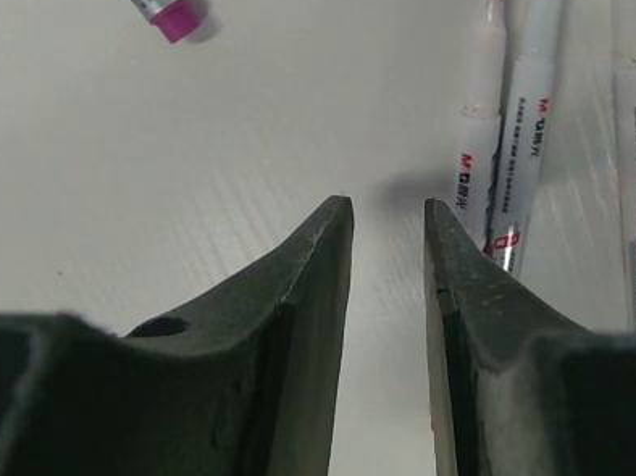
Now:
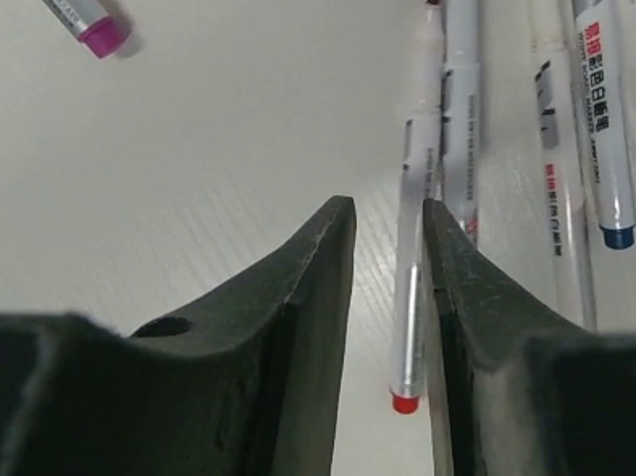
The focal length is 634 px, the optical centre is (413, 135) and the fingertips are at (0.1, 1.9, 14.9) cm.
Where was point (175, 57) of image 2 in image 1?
[250, 44]
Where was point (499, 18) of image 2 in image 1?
[581, 18]
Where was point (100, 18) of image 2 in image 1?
[175, 0]
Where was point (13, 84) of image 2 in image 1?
[78, 66]
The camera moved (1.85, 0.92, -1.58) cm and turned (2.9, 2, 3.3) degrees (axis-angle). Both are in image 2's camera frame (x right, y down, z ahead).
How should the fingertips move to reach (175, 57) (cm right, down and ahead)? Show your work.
In image 1: (250, 44)
Lens distortion: small
Without the rotation = (250, 44) rotated by (-2.9, -2, -3.3) degrees = (223, 86)
Parallax in x = 223 - 175 = 48 px
Pixels from centre = 223 - 413 = -190 px
Depth = (focal length × move right - pixels from centre × move ahead) / parallax = (634 × 1.85 - (-190) × (-1.58)) / 48 = (1172.9 - 300.2) / 48 = 872.7 / 48 = 18.2 cm
Right of the camera = (x - centre x) × depth / focal length = (175 - 413) × 18.2 / 634 = -6.8 cm
Down from the camera = (y - centre y) × depth / focal length = (57 - 135) × 18.2 / 634 = -2.2 cm
Offset = (right, down, depth) - fingertips = (-6.8, -2.2, 18.2) - (0.1, 1.9, 14.9) = (-6.9, -4.1, 3.3) cm
Is that point where the fingertips would close? no
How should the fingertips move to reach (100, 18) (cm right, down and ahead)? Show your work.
In image 1: (175, 0)
Lens distortion: small
Without the rotation = (175, 0) rotated by (-2.9, -2, -3.3) degrees = (145, 46)
Parallax in x = 145 - 100 = 45 px
Pixels from centre = 145 - 413 = -268 px
Depth = (focal length × move right - pixels from centre × move ahead) / parallax = (634 × 1.85 - (-268) × (-1.58)) / 45 = (1172.9 - 423.44) / 45 = 749.46 / 45 = 16.7 cm
Right of the camera = (x - centre x) × depth / focal length = (100 - 413) × 16.7 / 634 = -8.2 cm
Down from the camera = (y - centre y) × depth / focal length = (18 - 135) × 16.7 / 634 = -3.1 cm
Offset = (right, down, depth) - fingertips = (-8.2, -3.1, 16.7) - (0.1, 1.9, 14.9) = (-8.3, -5.0, 1.8) cm
Is that point where the fingertips would close? no
